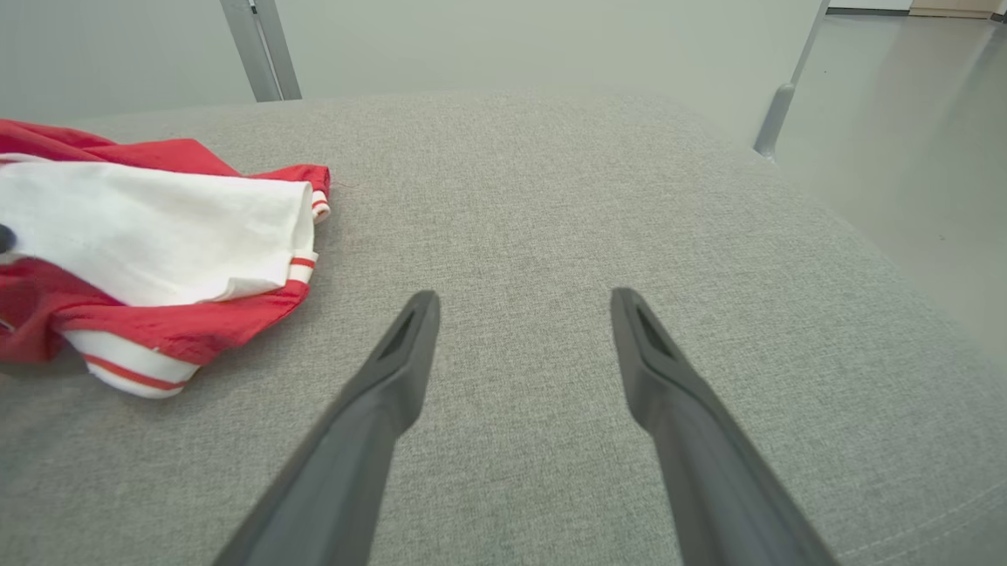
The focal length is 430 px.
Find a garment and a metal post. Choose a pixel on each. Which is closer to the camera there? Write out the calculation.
Garment: at (125, 218), depth ≈ 18.0 cm
Metal post: at (252, 25), depth ≈ 64.1 cm
Compare the depths: 18.0 < 64.1
Answer: garment
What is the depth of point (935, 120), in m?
1.71
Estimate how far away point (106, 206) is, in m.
0.18
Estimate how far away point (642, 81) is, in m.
0.82
